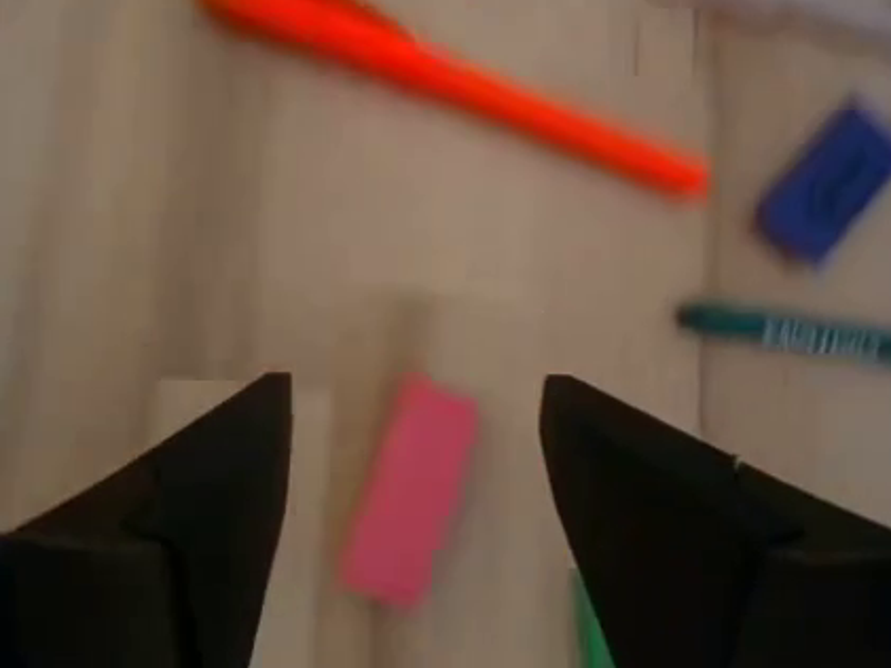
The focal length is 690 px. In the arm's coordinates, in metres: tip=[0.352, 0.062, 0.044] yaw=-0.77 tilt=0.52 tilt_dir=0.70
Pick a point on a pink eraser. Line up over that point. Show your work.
Pink eraser: pixel (409, 487)
Going straight down, the gripper lands at: (398, 411)
Offset right in the picture ≈ 0.003 m
Offset up in the picture ≈ -0.018 m
Picture right, in the arm's axes = (cos(yaw), sin(yaw)) = (cos(-0.77), sin(-0.77)) = (0.718, -0.696)
Picture up, in the arm's axes = (-sin(yaw), cos(yaw)) = (0.696, 0.718)
Move = offset right × picture right + offset up × picture up = 0.003 × (0.718, -0.696) + (-0.018) × (0.696, 0.718) = (-0.010, -0.015) m
New position = tip + move = (0.352, 0.062) + (-0.010, -0.015) = (0.342, 0.047) m
Distance to move = √((-0.010)² + (-0.015)²) = 0.018 m
Already lined up (within 0.02 m)? 0.018 < 0.02, so yes
